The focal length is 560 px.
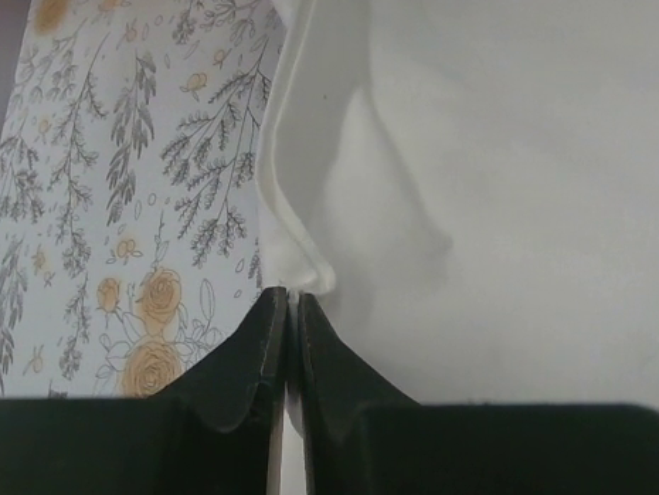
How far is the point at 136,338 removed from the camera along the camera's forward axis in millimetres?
281

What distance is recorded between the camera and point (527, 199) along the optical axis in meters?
0.18

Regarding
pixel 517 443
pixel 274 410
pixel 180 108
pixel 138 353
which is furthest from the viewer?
pixel 180 108

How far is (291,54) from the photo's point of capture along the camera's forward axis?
7.59 inches

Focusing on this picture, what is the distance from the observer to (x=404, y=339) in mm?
178

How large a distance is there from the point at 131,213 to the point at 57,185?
76 millimetres

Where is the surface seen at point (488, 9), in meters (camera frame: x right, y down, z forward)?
(0.060, -0.090, 0.211)

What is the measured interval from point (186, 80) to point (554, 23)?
19.4 centimetres

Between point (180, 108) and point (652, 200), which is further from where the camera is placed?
point (180, 108)

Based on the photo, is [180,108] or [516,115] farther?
[180,108]

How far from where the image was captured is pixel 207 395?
3.09 inches

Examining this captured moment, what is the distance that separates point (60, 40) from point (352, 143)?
11.48 inches

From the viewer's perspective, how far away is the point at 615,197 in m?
0.17

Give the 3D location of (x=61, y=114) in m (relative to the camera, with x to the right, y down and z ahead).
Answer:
(-0.178, -0.089, 0.356)

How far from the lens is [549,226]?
0.585 feet

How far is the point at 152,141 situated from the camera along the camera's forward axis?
1.010 ft

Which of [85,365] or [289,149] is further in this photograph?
[85,365]

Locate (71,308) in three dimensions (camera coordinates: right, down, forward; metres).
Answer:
(-0.148, 0.035, 0.309)

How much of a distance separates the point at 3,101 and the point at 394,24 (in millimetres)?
345

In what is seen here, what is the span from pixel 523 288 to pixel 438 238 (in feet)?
0.10

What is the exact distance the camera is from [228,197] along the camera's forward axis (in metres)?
0.27

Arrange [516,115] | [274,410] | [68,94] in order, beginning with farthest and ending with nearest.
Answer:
[68,94]
[516,115]
[274,410]

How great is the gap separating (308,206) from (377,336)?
0.154ft
